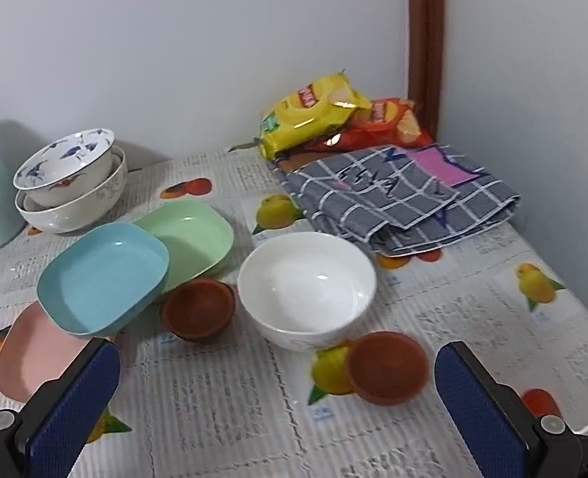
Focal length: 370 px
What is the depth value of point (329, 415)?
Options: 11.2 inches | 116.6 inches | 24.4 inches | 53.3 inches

11.2 inches

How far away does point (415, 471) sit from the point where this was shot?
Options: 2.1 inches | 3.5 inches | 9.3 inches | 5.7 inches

9.3 inches

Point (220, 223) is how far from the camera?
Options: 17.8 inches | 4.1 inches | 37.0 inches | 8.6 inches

17.8 inches

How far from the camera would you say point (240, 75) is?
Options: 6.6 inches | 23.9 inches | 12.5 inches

23.9 inches

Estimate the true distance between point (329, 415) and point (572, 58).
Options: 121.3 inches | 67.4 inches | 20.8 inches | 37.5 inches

20.8 inches

